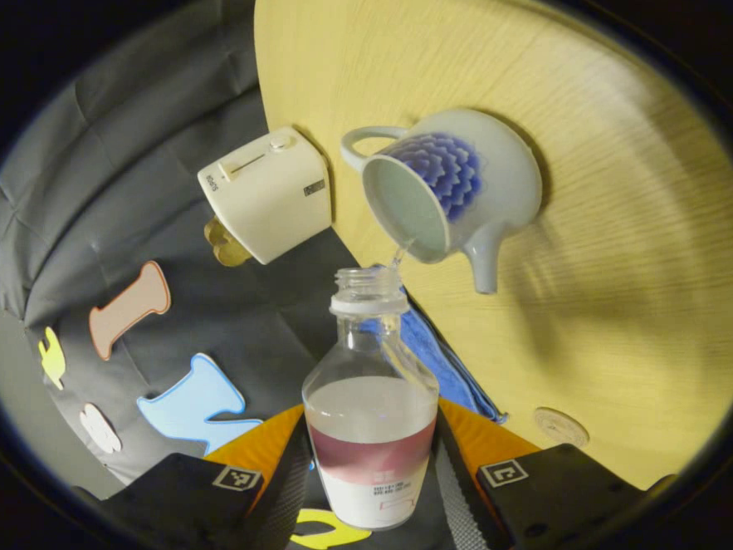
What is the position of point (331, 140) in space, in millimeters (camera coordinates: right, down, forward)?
(-44, -196, 300)

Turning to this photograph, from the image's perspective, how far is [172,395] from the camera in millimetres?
366

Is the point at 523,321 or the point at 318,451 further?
the point at 523,321

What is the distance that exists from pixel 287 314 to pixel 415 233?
1.329 ft

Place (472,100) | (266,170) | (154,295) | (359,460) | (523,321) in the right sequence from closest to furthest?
(359,460) < (472,100) < (523,321) < (266,170) < (154,295)

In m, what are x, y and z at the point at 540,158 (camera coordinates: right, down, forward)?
(0.096, -0.074, 0.110)

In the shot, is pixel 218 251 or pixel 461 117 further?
pixel 218 251

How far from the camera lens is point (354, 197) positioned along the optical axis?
38.0 cm

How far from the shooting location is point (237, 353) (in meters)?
0.43

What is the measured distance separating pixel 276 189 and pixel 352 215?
0.465 feet

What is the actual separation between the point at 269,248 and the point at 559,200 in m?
0.42

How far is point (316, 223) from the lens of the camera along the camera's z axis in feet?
1.53

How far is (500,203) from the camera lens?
11.1 centimetres

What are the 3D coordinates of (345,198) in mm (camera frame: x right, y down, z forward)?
(-33, -140, 407)

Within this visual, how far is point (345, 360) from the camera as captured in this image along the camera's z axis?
10.6 centimetres

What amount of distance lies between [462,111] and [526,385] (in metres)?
0.33

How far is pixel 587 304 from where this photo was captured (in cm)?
13.6

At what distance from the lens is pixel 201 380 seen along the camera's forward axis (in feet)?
1.28

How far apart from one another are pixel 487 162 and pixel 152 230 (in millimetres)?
761

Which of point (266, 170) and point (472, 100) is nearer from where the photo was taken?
point (472, 100)

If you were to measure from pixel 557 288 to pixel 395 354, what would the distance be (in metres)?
0.14

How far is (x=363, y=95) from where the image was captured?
0.19 m

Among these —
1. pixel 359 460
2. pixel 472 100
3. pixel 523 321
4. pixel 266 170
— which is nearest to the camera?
pixel 359 460
